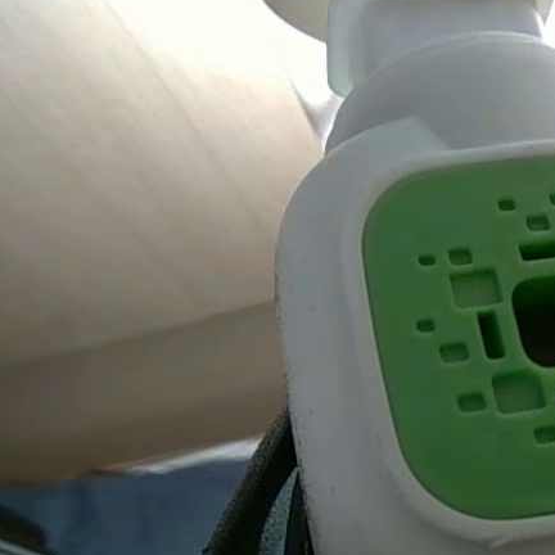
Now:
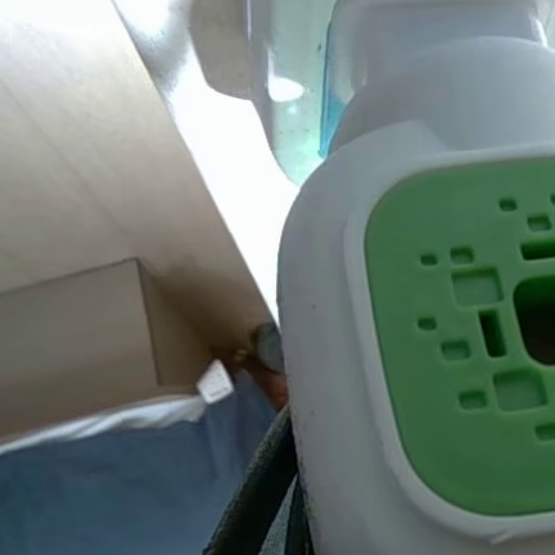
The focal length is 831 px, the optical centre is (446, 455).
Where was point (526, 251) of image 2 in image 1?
moved
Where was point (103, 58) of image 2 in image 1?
[283, 103]
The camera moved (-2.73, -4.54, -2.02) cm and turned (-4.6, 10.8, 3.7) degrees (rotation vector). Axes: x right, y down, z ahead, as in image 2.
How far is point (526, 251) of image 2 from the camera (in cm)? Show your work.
In image 1: it moved, so can't triangulate
Estimated depth ~ 8.2 cm
